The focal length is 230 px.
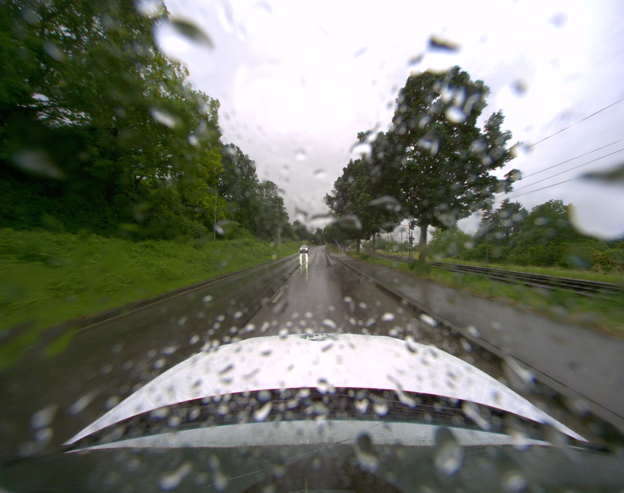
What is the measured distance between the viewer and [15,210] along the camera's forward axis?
9667mm

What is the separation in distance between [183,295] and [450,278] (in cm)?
941

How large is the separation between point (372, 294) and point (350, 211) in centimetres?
1518

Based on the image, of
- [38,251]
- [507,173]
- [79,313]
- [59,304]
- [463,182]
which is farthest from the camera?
[463,182]

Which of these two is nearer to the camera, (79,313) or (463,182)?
(79,313)

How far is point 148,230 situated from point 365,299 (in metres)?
17.5

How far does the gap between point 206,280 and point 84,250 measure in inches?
156

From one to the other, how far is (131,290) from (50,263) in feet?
6.54

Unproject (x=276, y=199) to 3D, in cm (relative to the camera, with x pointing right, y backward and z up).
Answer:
(-940, -5489, 1065)

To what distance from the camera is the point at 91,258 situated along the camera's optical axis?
7947mm

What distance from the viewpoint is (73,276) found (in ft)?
20.4

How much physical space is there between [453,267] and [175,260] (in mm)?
24723

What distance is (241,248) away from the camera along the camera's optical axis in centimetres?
2219

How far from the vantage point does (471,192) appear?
10.6m

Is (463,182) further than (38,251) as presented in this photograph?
Yes

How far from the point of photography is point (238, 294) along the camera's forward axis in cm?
757

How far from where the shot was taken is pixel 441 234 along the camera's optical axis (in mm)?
66027

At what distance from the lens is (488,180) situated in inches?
397

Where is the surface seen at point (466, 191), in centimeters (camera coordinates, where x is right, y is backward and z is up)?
(701, -1090, 248)

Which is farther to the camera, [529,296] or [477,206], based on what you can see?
[477,206]

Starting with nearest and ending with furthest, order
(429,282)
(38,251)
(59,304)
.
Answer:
1. (59,304)
2. (38,251)
3. (429,282)

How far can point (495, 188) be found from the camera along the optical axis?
9.92 meters

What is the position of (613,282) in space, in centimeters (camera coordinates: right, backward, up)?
(1603, -1259, -200)
